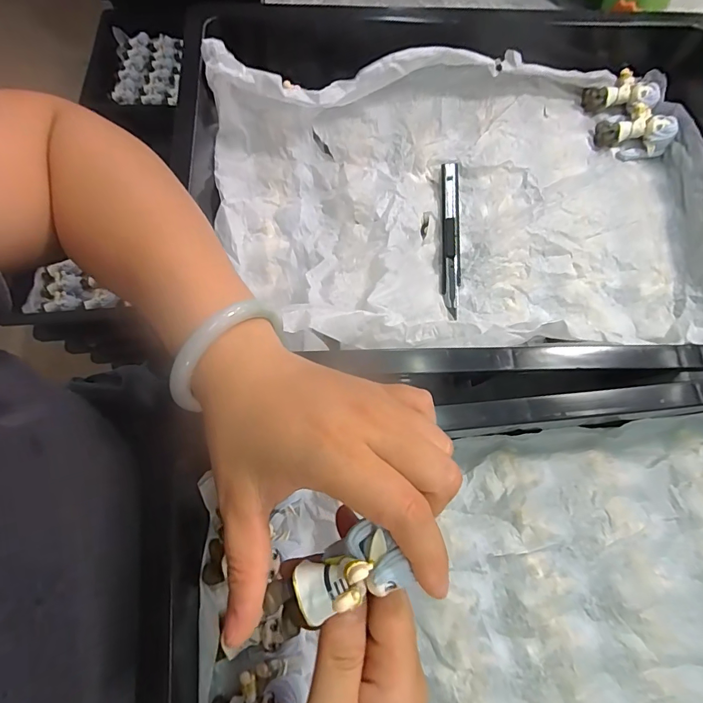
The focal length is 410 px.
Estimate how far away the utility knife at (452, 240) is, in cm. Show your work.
Opposite edges: (450, 162), (450, 316)
Actual size across the line of sight ≈ 12.9 cm
Size in pixels = 316 − 162 = 154 px
Depth = focal length × actual size ÷ size in pixels = 410 × 12.9 ÷ 154 = 34.3 cm
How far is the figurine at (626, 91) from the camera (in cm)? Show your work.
Opposite edges: (581, 97), (661, 89)
Actual size across the line of sight ≈ 7.5 cm
Size in pixels = √((661 − 581)² + (97 − 89)²) = 80 px
Depth = focal length × actual size ÷ size in pixels = 410 × 7.5 ÷ 80 = 38.4 cm
